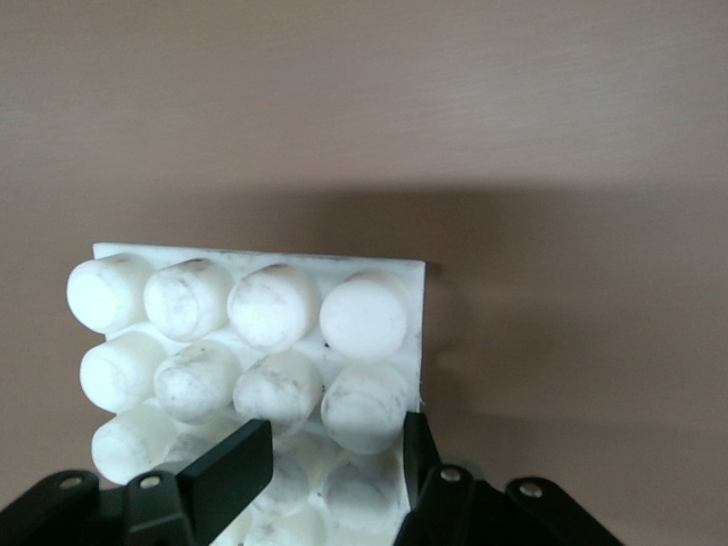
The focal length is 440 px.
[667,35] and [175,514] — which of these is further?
[667,35]

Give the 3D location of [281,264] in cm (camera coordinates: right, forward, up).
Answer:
(-2.9, 14.8, 0.3)

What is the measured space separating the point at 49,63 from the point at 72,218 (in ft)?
0.190

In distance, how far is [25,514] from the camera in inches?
3.70

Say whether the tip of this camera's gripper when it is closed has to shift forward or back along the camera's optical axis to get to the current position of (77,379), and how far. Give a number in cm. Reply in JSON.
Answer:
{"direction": "forward", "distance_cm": 3.1}

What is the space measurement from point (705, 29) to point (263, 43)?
4.99 inches

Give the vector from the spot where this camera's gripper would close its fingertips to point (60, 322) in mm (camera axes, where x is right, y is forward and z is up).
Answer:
(-122, 26, 39)

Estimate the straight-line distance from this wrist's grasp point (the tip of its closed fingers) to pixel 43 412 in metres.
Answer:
0.146

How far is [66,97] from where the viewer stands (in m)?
0.164

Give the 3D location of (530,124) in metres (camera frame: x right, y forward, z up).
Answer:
(0.049, 0.130, 0.045)

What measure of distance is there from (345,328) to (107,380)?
0.296 feet

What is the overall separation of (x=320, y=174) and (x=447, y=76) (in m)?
0.050

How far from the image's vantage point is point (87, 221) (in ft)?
0.572

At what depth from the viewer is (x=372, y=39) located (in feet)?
0.442

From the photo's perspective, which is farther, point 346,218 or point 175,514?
point 346,218

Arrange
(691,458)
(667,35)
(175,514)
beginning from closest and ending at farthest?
(175,514), (667,35), (691,458)

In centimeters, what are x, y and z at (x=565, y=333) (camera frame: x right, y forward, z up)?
(6.4, 14.1, -1.9)

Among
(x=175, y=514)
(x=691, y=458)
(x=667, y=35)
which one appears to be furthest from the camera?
(x=691, y=458)

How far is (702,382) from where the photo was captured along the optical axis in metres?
0.135

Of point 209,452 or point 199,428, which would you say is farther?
point 199,428

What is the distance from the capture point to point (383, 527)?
14.7 centimetres

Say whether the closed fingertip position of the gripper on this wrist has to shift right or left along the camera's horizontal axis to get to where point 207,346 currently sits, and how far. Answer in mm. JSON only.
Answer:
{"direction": "left", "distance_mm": 46}

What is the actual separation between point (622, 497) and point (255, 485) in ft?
0.405

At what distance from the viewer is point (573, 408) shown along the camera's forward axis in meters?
0.146

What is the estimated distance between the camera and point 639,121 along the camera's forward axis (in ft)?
0.405

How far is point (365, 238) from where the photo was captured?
0.492 ft

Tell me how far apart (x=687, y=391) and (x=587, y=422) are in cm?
3.1
